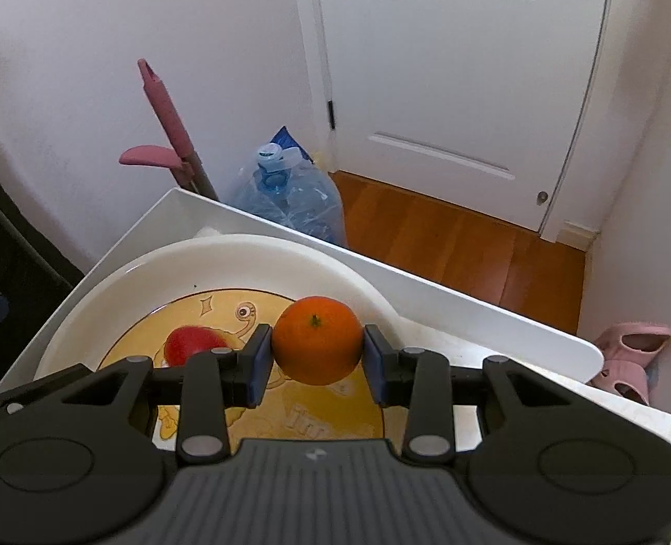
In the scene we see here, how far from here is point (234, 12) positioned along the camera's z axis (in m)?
0.739

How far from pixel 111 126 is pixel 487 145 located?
0.971 m

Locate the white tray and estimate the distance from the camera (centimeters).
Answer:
(438, 291), 17.8 centimeters

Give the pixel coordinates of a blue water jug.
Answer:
[293,193]

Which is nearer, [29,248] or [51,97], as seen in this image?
[29,248]

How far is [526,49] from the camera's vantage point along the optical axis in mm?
741

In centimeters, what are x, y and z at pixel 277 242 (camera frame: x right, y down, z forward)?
(-3.0, -1.5, 20.1)

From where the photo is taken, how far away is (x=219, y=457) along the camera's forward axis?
5.7cm

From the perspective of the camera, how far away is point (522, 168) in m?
1.021

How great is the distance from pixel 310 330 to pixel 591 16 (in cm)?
95.0

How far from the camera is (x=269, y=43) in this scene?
0.894m

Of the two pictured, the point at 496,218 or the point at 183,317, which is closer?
the point at 183,317

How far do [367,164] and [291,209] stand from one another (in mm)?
642

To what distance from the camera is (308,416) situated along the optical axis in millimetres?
177

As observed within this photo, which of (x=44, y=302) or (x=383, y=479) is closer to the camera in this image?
(x=383, y=479)

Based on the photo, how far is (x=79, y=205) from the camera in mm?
602

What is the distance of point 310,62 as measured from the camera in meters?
1.069

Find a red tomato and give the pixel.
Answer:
[189,344]

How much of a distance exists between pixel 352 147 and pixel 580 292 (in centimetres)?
90.9

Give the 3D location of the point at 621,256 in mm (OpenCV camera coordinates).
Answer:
(724, -24, 781)
